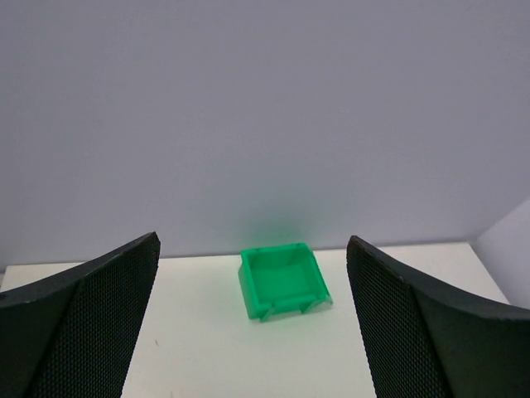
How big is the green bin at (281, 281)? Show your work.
Real size ≈ 16.7 cm
Edge pixels: (241, 288), (320, 272)
Size in the image = √((320 − 241)² + (288 − 272)²) = 81 px
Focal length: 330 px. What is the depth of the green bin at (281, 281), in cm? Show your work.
Depth = focal length × real size ÷ size in the image = 330 × 16.7 ÷ 81 = 68.0 cm
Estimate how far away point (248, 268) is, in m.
0.598
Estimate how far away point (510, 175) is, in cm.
68.3
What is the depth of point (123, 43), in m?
0.315
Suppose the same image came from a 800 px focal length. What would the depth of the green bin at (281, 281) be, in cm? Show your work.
Depth = focal length × real size ÷ size in the image = 800 × 16.7 ÷ 81 = 164.9 cm
